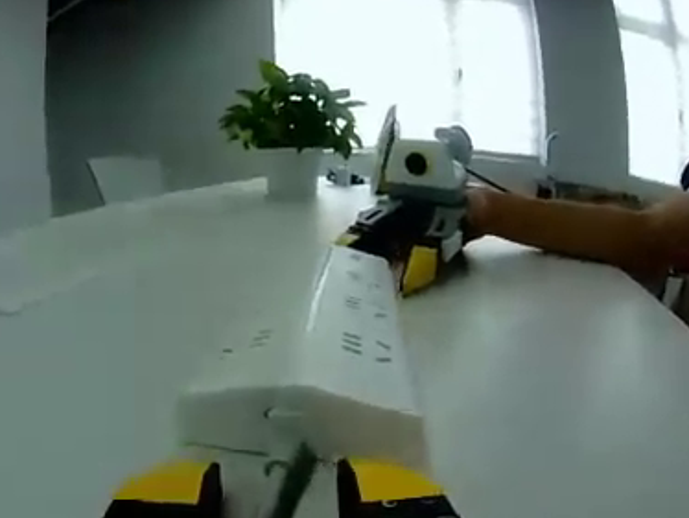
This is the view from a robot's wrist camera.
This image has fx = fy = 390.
depth to pixel (352, 47): 92.3 inches
which nearer pixel (395, 319) vs pixel (594, 218): Pixel (395, 319)
pixel (352, 47) / pixel (413, 504) distance: 106.2 inches
farther item, pixel (268, 168) vs pixel (413, 504): Pixel (268, 168)
pixel (107, 406) depth (from camera): 5.8 inches
line length pixel (594, 218) to pixel (268, 168): 31.3 inches
